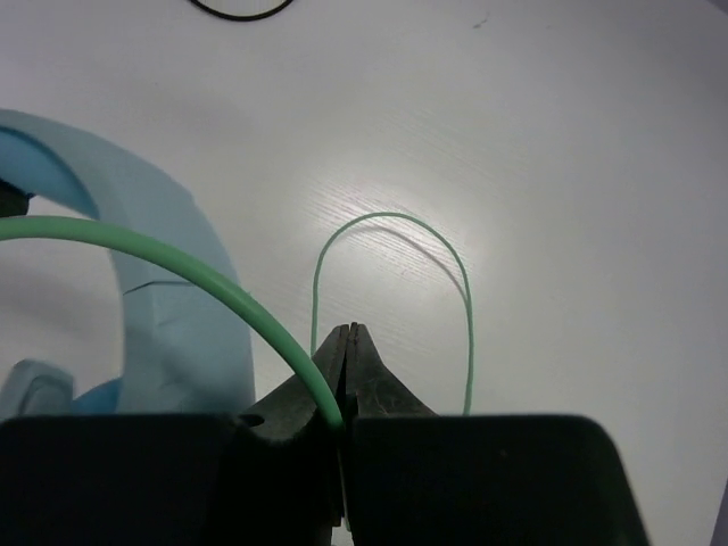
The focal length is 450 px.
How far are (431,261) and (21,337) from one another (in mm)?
340

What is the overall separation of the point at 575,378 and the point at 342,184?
297 mm

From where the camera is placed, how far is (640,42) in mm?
497

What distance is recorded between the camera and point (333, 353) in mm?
114

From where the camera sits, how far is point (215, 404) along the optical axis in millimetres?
126

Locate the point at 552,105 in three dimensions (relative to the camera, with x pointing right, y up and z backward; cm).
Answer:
(19.3, 17.8, -46.4)

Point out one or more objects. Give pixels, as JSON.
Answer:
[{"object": "green cable", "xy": [391, 214]}]

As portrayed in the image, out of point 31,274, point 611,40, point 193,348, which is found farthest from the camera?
point 611,40

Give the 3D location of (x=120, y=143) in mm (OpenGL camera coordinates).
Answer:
(-201, 109, -365)

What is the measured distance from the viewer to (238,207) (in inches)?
15.10

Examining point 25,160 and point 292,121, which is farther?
point 292,121

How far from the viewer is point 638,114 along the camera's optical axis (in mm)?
489

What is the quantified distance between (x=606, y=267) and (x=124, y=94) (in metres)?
0.48

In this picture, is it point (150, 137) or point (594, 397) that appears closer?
point (150, 137)

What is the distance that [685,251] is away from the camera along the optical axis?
1.609 ft

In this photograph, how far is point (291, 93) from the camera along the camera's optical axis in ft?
1.32

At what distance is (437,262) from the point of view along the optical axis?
0.42 m

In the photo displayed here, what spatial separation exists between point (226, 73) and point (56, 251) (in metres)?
0.20
